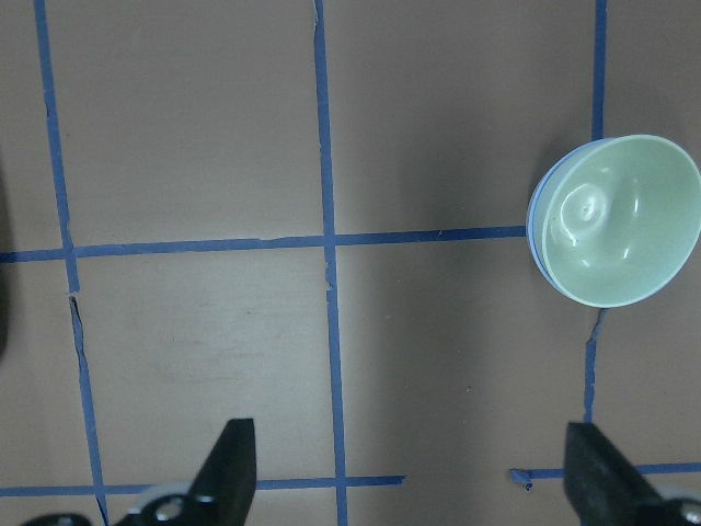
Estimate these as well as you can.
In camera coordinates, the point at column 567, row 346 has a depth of 19 in.
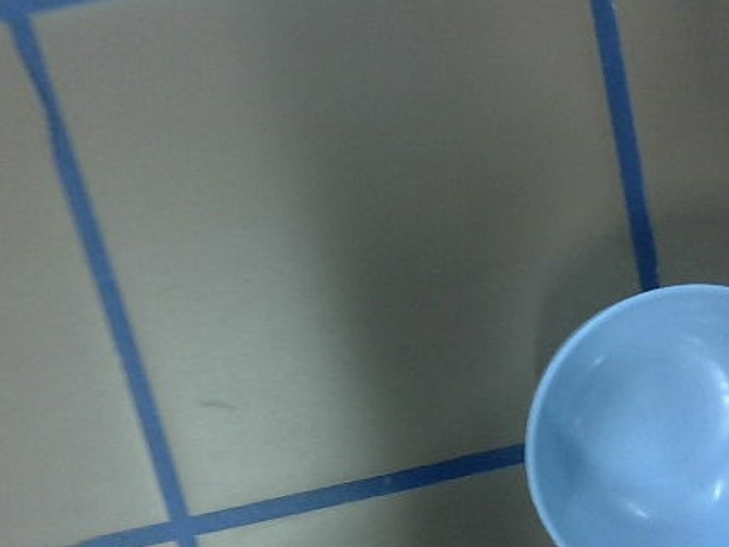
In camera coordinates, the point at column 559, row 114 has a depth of 14 in.
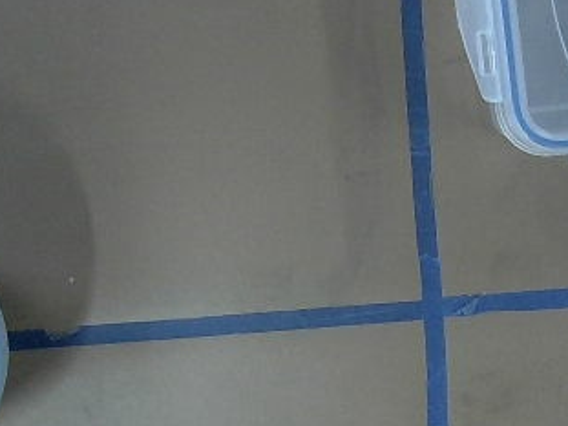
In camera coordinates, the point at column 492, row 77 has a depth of 13 in.
